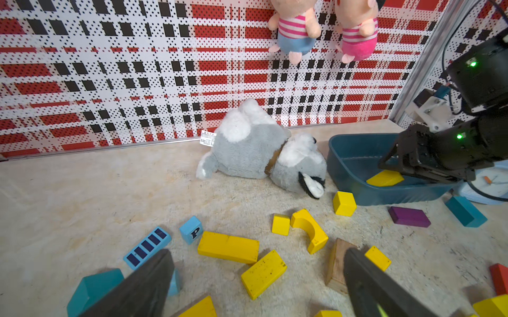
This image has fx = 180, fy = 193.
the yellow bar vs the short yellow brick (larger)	yellow bar
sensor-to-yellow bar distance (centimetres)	27.1
